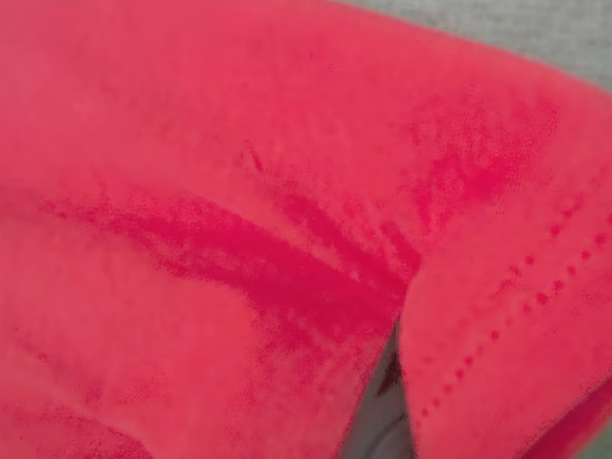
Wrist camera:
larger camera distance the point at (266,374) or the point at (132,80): point at (132,80)
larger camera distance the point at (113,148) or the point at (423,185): point at (113,148)
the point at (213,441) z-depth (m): 0.127
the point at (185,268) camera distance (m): 0.138
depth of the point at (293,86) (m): 0.121
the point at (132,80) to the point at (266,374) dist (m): 0.074
